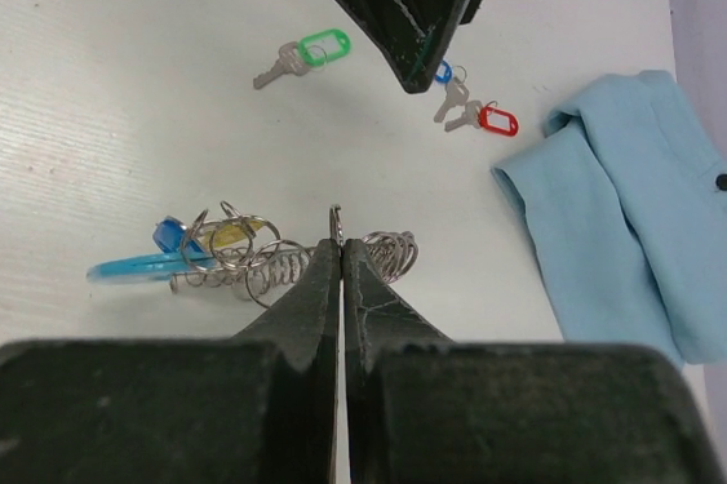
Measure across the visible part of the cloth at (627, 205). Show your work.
Physical size ≈ 25.6 cm
Endpoints: (579, 94), (696, 363)
Size in pixels = sqrt((696 - 579)^2 + (363 - 94)^2) = 293 px
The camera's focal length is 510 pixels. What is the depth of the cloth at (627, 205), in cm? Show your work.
Distance from the camera = focal length * physical size / size in pixels = 510 * 25.6 / 293 = 44.6 cm
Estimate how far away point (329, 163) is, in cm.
36.2
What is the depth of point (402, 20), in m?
0.208
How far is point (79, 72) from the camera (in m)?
0.295
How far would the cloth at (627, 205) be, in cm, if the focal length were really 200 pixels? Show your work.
Distance from the camera = focal length * physical size / size in pixels = 200 * 25.6 / 293 = 17.5 cm
